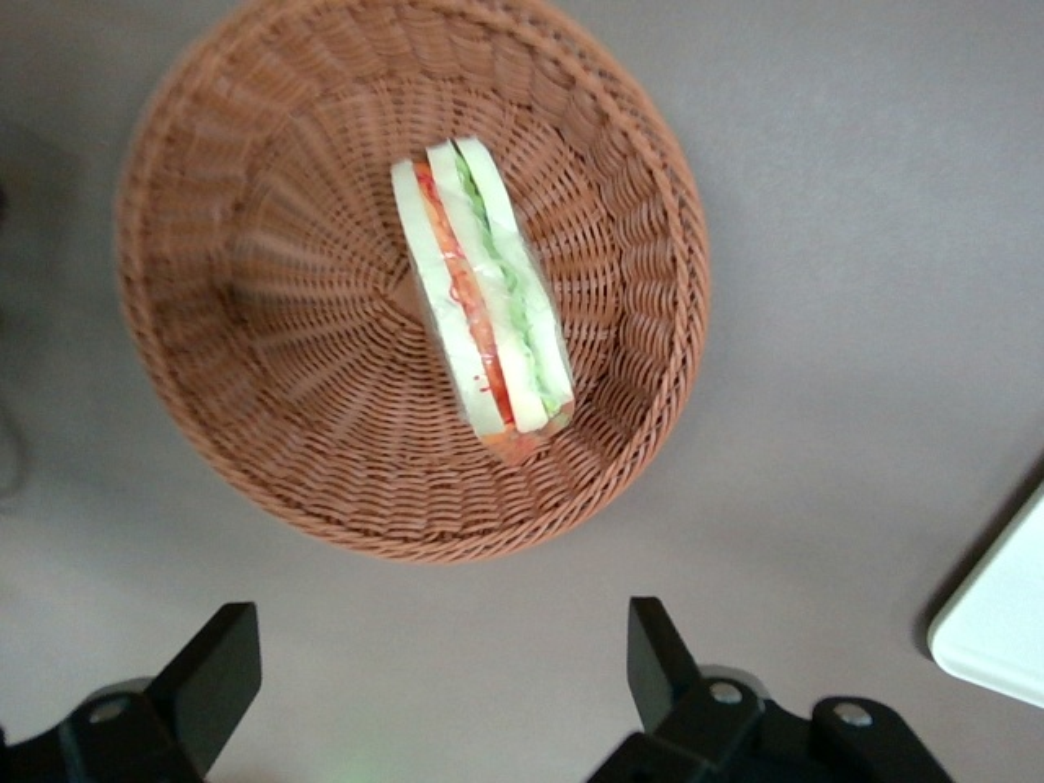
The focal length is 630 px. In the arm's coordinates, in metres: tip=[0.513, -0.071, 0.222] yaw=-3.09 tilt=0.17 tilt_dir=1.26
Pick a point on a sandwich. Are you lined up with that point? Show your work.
Sandwich: at (483, 312)
Where the gripper would land: (512, 438)
Offset right in the image: about -0.012 m
Offset up in the image: about 0.052 m
Image right, in the arm's axes = (cos(yaw), sin(yaw)) = (cos(-3.09), sin(-3.09)) = (-0.999, -0.052)
Image up, in the arm's axes = (-sin(yaw), cos(yaw)) = (0.052, -0.999)
Move = offset right * image right + offset up * image up = -0.012 * (-0.999, -0.052) + 0.052 * (0.052, -0.999) = (0.015, -0.051) m
New position = tip + move = (0.513, -0.071) + (0.015, -0.051) = (0.528, -0.122) m
Distance to move = sqrt(0.015^2 + (-0.051)^2) = 0.053 m
Lined up (within 0.02 m)? 0.053 >= 0.02, so no
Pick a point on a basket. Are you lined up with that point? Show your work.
Basket: at (229, 392)
Where the gripper would land: (512, 438)
Offset right in the image: about -0.167 m
Offset up in the image: about -0.005 m (as if seen from straight overhead; perspective puts the point's pixel above the landing spot)
Image right, in the arm's axes = (cos(yaw), sin(yaw)) = (cos(-3.09), sin(-3.09)) = (-0.999, -0.052)
Image up, in the arm's axes = (-sin(yaw), cos(yaw)) = (0.052, -0.999)
Move = offset right * image right + offset up * image up = -0.167 * (-0.999, -0.052) + (-0.005) * (0.052, -0.999) = (0.167, 0.014) m
New position = tip + move = (0.513, -0.071) + (0.167, 0.014) = (0.680, -0.057) m
Distance to move = sqrt(0.167^2 + 0.014^2) = 0.168 m
Lined up (within 0.02 m)? 0.168 >= 0.02, so no
